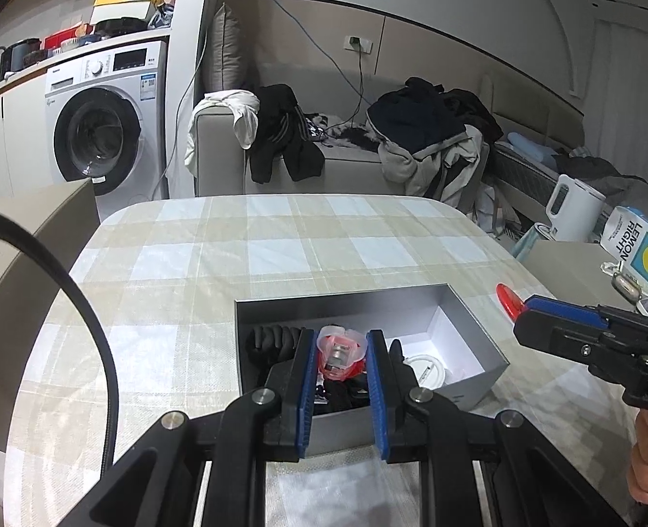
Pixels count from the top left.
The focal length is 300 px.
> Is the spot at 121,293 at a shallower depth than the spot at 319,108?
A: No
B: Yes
B
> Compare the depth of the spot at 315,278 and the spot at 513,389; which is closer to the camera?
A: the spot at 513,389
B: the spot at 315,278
A
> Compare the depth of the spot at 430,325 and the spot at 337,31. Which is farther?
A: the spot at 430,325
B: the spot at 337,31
B
